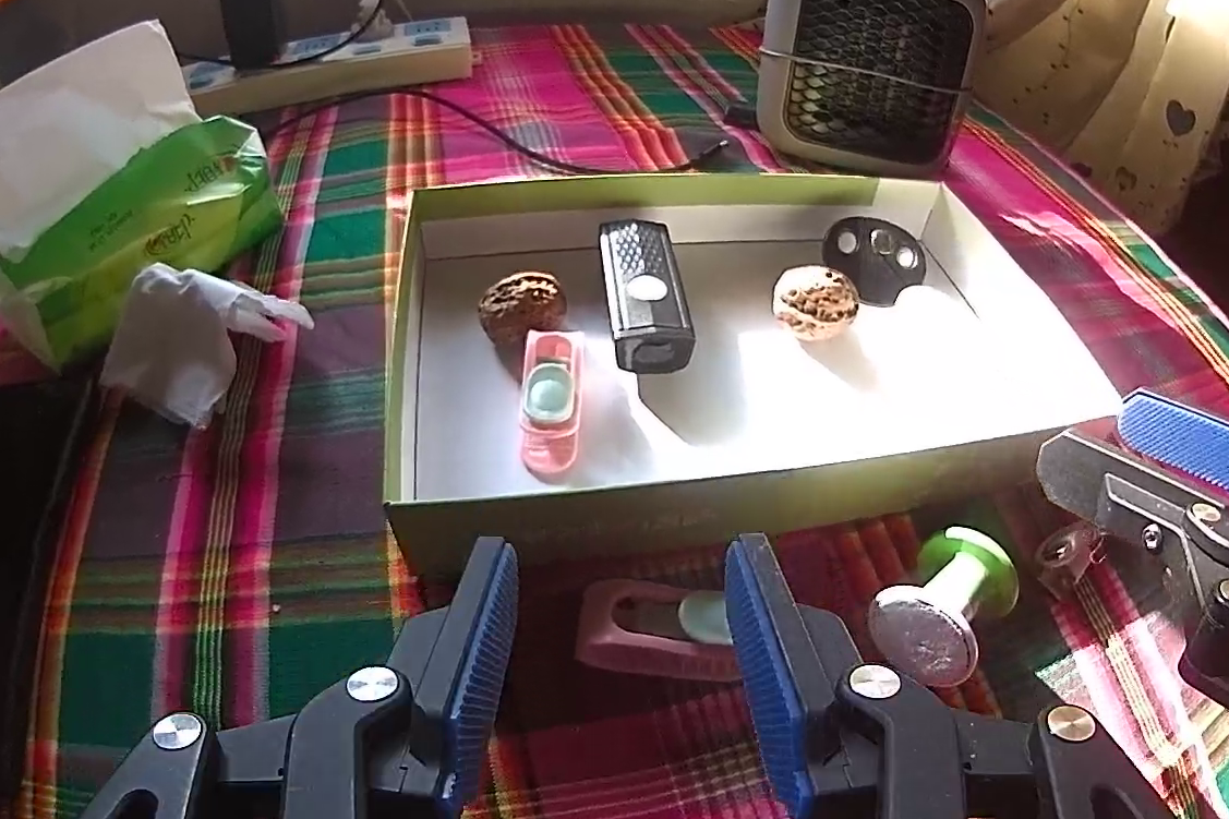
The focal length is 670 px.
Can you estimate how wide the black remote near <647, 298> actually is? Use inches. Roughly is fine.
around 1 inch
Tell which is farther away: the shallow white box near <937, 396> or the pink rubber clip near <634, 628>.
the shallow white box
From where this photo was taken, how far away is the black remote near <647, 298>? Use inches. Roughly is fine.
around 9 inches
